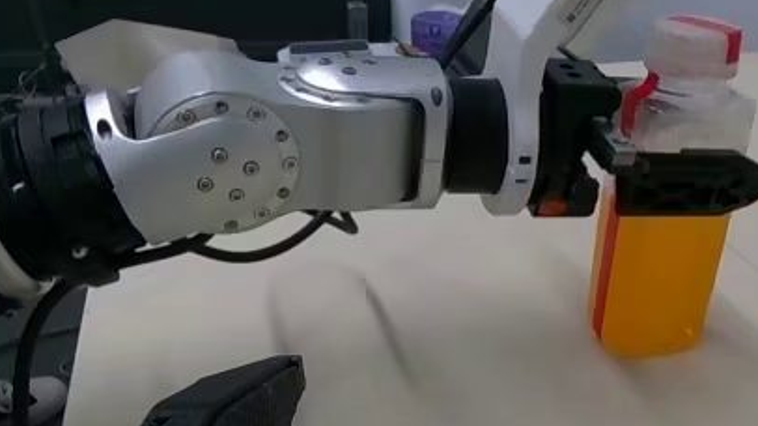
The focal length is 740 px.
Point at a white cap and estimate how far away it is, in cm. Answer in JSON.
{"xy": [691, 45], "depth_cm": 28.8}
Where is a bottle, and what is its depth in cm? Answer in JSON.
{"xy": [654, 262], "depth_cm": 33.9}
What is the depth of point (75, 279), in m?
0.274
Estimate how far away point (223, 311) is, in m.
0.392
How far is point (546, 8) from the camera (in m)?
0.255
